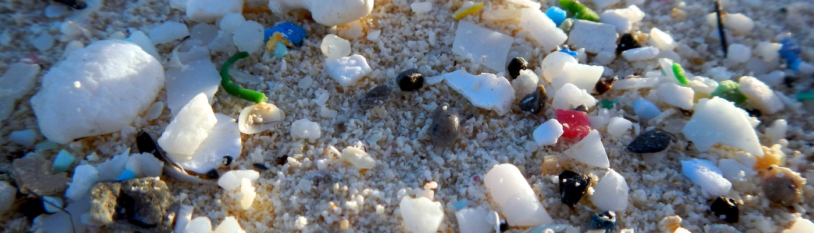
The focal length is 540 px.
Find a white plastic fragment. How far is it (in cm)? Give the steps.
Pixel: (96, 90)
Edges: (38, 120), (158, 61)
Span in pixels = √((158 − 38)² + (120 − 61)²) = 134 px
True span ≈ 1.6 cm
Distance from the camera = focal length × true span / span in pixels = 540 × 1.6 / 134 = 6.4 cm
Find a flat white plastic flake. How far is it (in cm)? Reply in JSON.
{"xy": [721, 127], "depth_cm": 6.6}
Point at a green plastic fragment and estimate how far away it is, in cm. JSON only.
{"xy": [235, 87], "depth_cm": 6.9}
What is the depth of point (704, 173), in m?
0.064
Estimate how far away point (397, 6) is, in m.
0.080
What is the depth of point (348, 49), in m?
0.075
